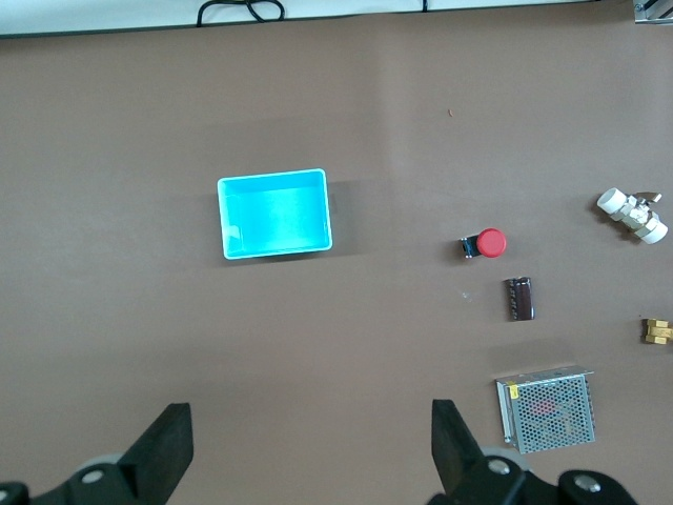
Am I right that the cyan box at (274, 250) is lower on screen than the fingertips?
No

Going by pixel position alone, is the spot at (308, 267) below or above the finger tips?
Above

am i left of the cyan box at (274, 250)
No

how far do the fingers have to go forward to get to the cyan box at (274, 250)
~17.1in

